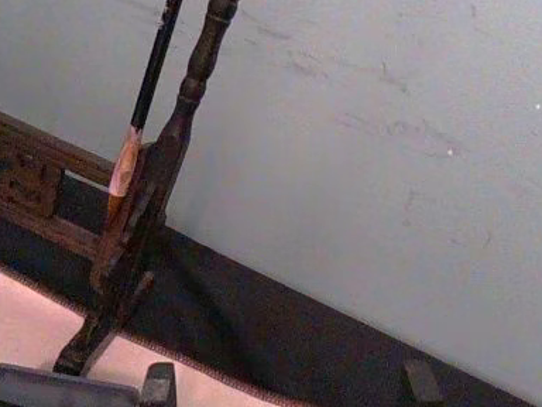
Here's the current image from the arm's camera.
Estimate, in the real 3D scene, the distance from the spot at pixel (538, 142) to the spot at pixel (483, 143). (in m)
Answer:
Approximately 0.035 m
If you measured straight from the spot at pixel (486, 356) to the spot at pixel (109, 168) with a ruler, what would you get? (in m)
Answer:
Approximately 0.330 m
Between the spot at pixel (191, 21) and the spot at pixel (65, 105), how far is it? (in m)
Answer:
Approximately 0.134 m
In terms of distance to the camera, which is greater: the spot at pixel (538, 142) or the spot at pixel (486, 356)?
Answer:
The spot at pixel (486, 356)
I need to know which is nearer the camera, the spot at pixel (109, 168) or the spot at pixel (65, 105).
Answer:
The spot at pixel (109, 168)
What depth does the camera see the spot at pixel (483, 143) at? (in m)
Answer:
Approximately 0.388 m
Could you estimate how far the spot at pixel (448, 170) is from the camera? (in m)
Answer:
Approximately 0.401 m
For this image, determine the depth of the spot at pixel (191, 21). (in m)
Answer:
Approximately 0.412 m
